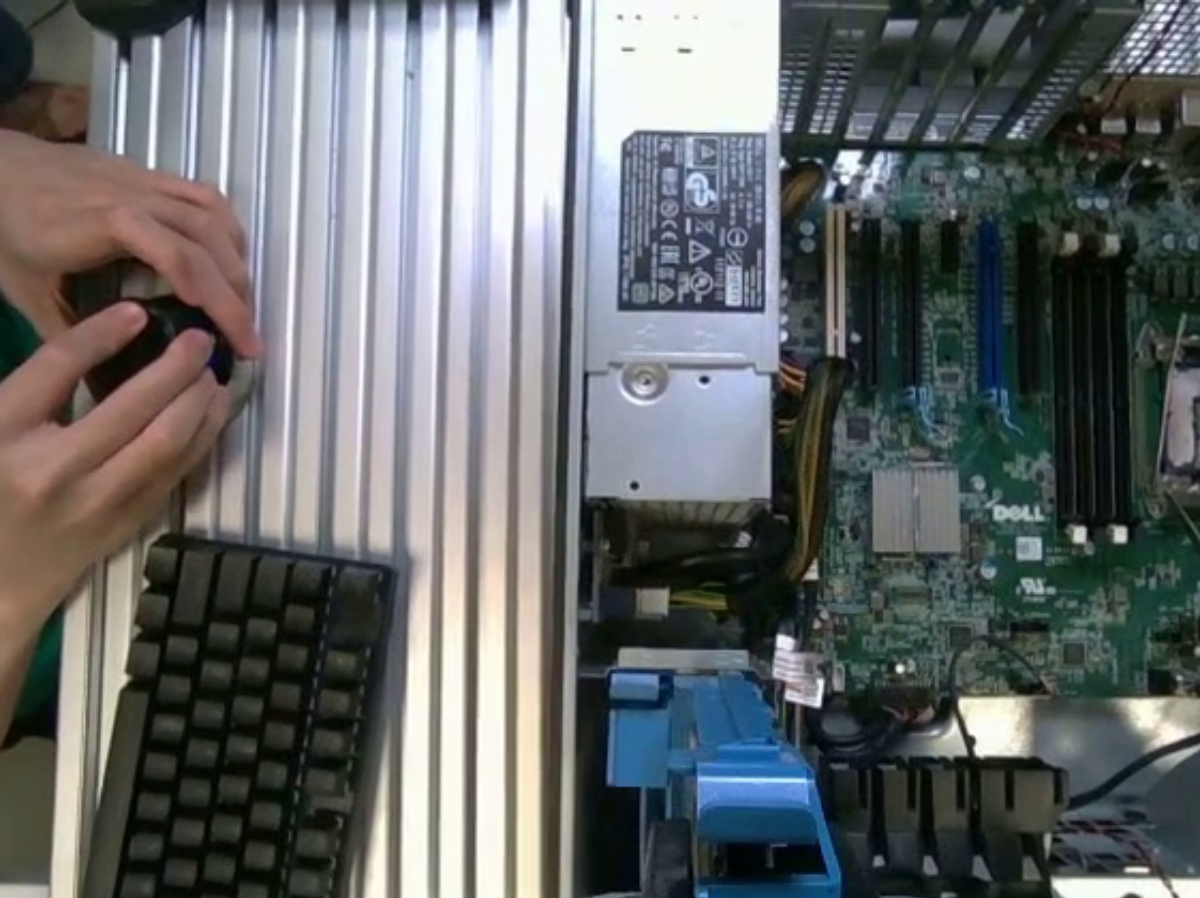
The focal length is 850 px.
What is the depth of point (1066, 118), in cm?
42.6
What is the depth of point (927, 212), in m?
0.435
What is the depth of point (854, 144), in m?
0.437
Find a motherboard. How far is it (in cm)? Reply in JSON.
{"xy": [1100, 443], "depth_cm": 42.3}
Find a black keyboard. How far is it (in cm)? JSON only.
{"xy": [259, 646], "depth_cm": 40.5}
